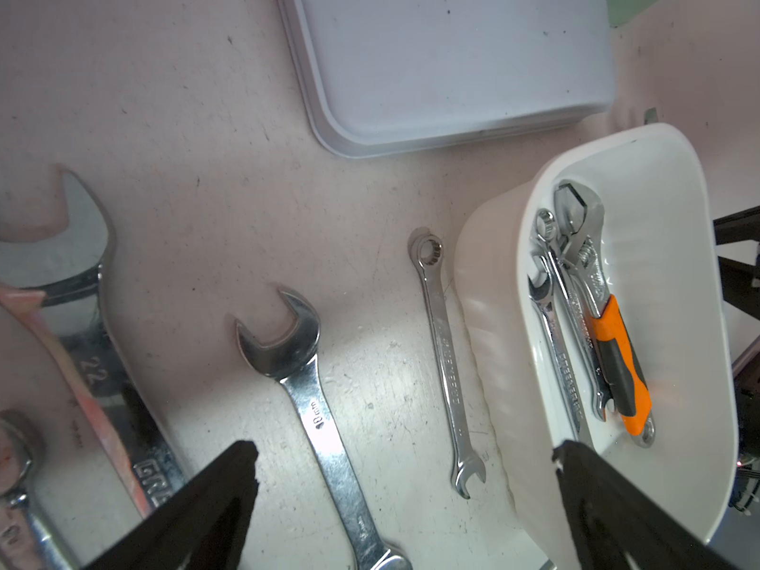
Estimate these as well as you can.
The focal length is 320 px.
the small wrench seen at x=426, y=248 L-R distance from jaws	0.5 in to the right
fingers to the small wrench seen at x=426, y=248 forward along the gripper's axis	4.1 in
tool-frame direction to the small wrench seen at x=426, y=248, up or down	Up
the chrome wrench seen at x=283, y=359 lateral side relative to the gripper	Left
